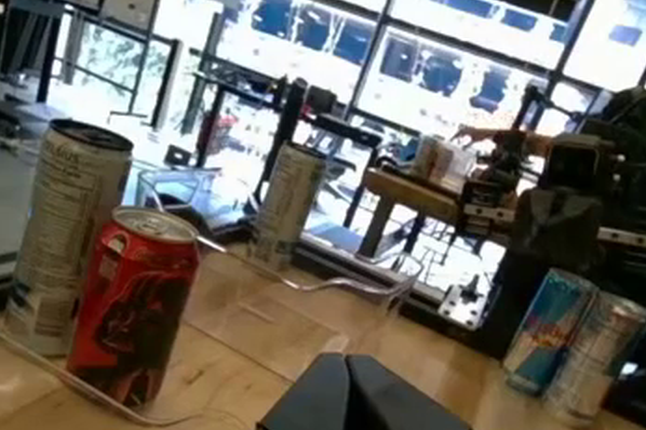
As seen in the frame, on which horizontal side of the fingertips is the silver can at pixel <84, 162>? left
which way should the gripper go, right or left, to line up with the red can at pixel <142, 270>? left
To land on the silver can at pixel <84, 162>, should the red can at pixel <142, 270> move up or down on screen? up
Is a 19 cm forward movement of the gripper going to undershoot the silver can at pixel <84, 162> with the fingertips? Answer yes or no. yes
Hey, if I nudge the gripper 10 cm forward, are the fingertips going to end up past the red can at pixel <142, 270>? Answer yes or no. no
